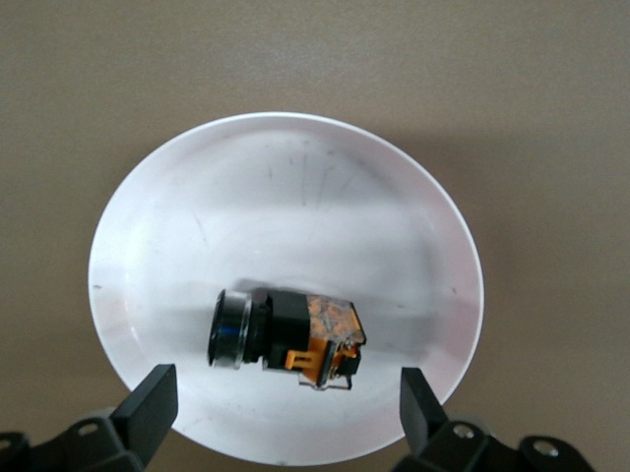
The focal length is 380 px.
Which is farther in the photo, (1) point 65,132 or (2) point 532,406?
(2) point 532,406

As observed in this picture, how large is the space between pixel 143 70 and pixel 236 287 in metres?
0.109

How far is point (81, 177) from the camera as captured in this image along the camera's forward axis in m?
0.183

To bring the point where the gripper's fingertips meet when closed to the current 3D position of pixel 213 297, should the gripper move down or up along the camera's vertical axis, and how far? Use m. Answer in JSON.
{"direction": "up", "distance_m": 0.029}

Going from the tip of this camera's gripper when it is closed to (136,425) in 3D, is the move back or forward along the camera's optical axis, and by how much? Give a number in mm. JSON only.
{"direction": "back", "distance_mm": 48}

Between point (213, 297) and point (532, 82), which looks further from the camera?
point (213, 297)

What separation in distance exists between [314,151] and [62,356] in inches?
7.32

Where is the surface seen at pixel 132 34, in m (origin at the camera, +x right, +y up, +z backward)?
(-0.079, 0.087, -0.162)

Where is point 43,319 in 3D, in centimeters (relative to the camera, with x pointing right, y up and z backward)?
(-15.2, -4.5, -20.9)

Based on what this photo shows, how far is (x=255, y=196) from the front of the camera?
0.587ft

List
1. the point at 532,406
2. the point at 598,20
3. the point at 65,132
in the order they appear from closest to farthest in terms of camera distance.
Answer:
the point at 598,20 → the point at 65,132 → the point at 532,406

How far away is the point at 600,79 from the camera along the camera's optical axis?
6.26 inches

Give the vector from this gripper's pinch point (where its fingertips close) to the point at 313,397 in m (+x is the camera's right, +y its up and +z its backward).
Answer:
(0.009, -0.030, -0.049)

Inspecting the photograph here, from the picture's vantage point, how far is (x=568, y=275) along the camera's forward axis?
18.7 cm

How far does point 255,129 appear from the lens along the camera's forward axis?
0.529 feet

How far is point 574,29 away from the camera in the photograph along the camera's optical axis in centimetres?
15.4

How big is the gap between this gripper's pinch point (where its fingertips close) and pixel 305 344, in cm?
1.5

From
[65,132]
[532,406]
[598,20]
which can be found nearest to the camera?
[598,20]

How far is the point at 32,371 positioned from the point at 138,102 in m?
0.171

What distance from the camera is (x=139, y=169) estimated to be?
0.160 metres

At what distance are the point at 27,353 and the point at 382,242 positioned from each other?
21.1cm

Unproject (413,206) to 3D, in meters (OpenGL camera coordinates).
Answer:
(0.043, 0.014, -0.171)

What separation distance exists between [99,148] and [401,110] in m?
0.140

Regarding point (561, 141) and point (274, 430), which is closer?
point (561, 141)

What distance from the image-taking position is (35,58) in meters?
0.166

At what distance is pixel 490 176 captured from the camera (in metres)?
0.174

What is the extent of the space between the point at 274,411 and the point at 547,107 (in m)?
0.206
